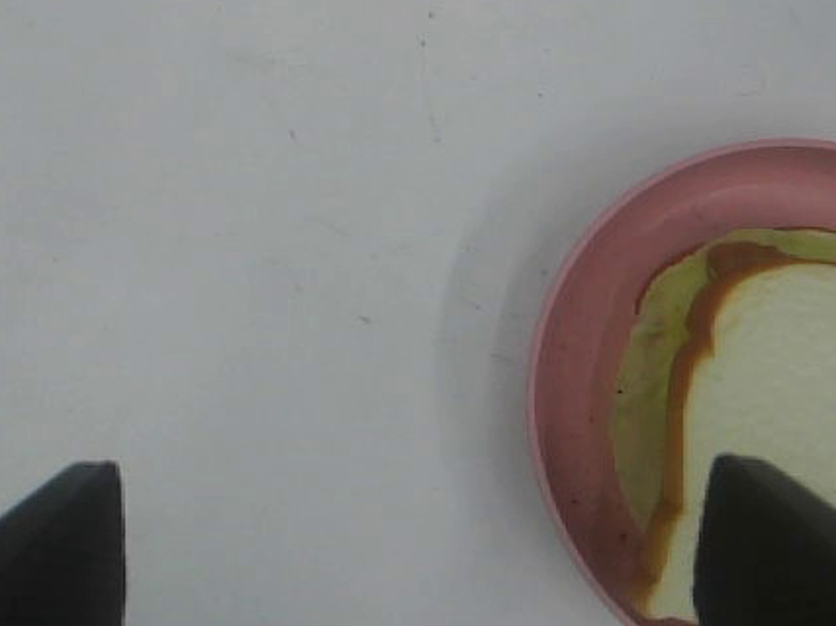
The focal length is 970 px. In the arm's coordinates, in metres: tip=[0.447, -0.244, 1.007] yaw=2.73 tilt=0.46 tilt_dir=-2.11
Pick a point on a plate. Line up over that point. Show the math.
Plate: at (789, 182)
Where the gripper would land: (356, 417)
Offset right in the picture ≈ 0.171 m
Offset up in the picture ≈ 0.093 m
Picture right, in the arm's axes = (cos(yaw), sin(yaw)) = (cos(2.73), sin(2.73)) = (-0.916, 0.400)
Picture up, in the arm's axes = (-sin(yaw), cos(yaw)) = (-0.400, -0.916)
Move = offset right × picture right + offset up × picture up = 0.171 × (-0.916, 0.400) + 0.093 × (-0.400, -0.916) = (-0.194, -0.017) m
Target = tip + move = (0.447, -0.244) + (-0.194, -0.017) = (0.253, -0.261) m
Distance to move = √((-0.194)² + (-0.017)²) = 0.195 m
Lined up before the move (within 0.02 m)? 0.195 ≥ 0.02, so no
